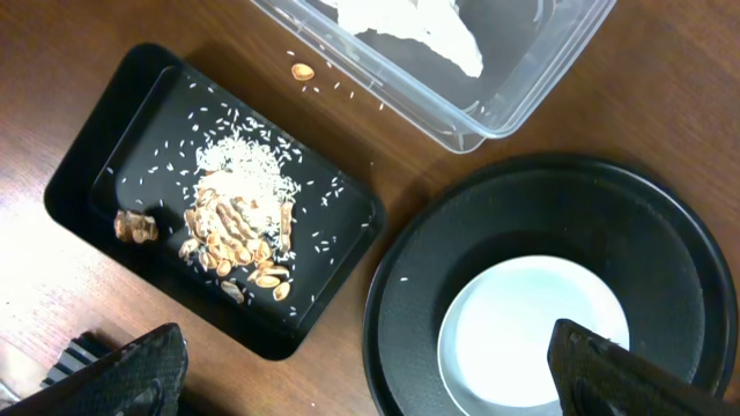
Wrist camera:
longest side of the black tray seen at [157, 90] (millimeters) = 273
